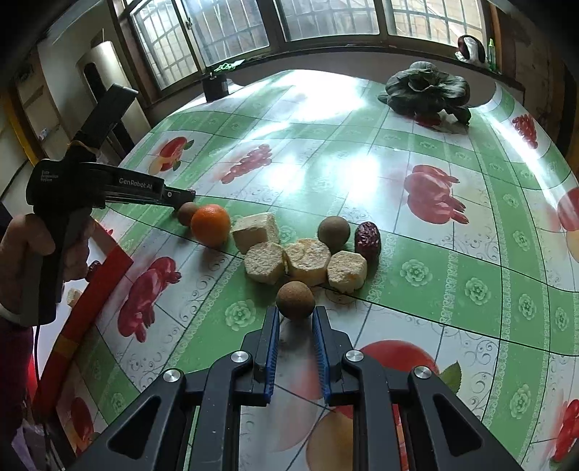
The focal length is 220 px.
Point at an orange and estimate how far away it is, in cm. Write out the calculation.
Location: (210, 225)
Endpoints: (204, 245), (216, 204)
Size in the image = sqrt((216 - 204)**2 + (245 - 204)**2) = 43 px
Real size ~ 3.5 cm
Depth = focal length * real size / size in the image = 220 * 3.5 / 43 = 17.9 cm
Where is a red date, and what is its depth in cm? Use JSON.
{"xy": [367, 236], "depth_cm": 14.1}
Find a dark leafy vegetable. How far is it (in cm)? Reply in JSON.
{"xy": [427, 90], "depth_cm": 23.3}
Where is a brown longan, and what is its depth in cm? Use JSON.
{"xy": [295, 299], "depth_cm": 11.9}
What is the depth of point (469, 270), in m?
0.124
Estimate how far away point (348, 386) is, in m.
0.067
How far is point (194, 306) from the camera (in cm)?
15.6
